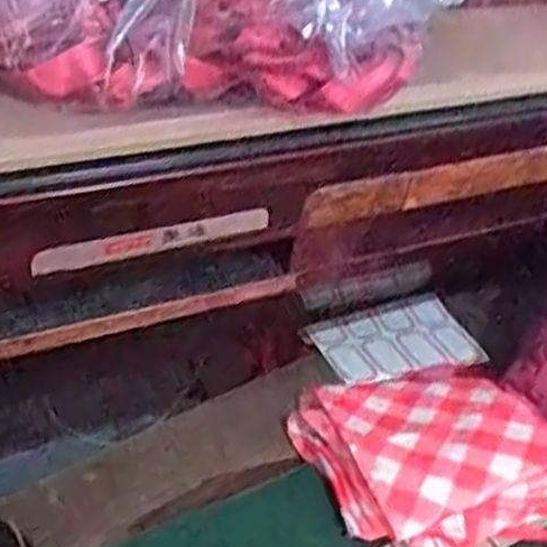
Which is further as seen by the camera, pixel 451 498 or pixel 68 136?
pixel 451 498

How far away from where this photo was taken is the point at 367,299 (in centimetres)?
64.2

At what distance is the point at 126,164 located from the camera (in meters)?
0.456

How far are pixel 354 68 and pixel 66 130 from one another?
159 millimetres

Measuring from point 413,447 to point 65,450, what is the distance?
245 millimetres

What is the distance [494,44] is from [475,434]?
1.007ft

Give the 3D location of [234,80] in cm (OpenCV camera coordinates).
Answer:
(-2.1, -10.3, 45.8)

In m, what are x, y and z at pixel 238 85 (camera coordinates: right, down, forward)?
(-0.019, -0.101, 0.460)

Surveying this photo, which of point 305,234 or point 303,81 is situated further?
point 305,234

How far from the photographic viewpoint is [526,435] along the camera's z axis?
23.21 inches

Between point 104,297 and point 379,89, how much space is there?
197mm

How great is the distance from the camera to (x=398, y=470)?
57.4 cm

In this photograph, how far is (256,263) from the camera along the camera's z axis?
54.1cm

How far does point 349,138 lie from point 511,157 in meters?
0.143

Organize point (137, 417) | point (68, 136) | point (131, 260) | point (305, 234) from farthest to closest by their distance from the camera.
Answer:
point (137, 417)
point (305, 234)
point (131, 260)
point (68, 136)

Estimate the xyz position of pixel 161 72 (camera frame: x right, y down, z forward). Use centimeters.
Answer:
(-5.9, -10.6, 45.0)

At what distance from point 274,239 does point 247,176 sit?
57 millimetres

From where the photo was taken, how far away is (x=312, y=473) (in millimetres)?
605

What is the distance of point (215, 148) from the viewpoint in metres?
0.475

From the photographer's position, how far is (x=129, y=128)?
17.87 inches

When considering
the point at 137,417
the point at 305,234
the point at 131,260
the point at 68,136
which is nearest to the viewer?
the point at 68,136

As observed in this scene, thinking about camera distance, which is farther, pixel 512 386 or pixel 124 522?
pixel 512 386

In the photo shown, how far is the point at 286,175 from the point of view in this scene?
1.660 ft
